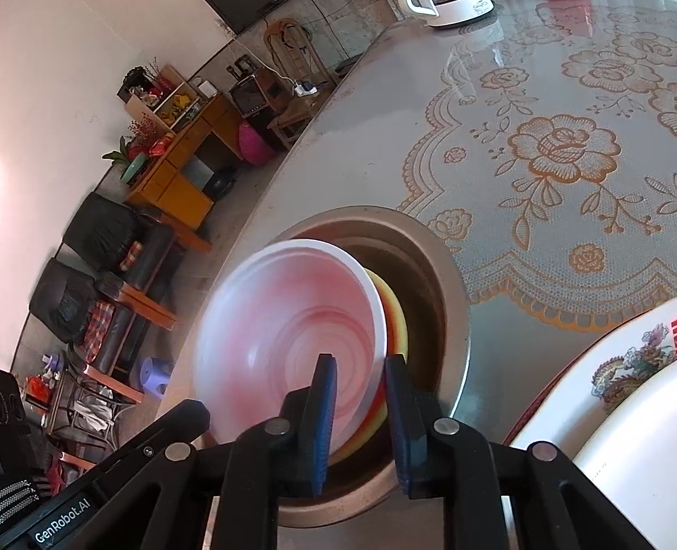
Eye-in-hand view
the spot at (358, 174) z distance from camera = 30.3 cm.
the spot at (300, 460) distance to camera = 7.1 cm.
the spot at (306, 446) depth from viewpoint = 7.6 cm.
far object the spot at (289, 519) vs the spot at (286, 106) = The spot at (286, 106).
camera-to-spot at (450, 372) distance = 10.7 cm.
